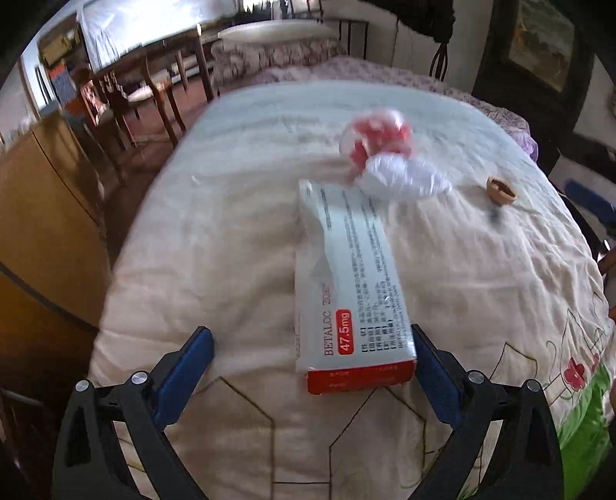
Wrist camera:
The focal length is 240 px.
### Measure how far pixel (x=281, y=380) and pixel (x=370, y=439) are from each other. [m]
approx. 0.049 meters

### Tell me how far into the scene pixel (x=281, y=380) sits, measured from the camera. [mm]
approx. 95 millimeters

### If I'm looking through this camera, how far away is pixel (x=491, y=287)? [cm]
approx. 11.3 centimeters

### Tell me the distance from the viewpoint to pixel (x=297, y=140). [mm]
approx. 190 millimeters

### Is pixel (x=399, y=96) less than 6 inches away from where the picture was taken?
no

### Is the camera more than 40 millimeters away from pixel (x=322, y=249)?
yes

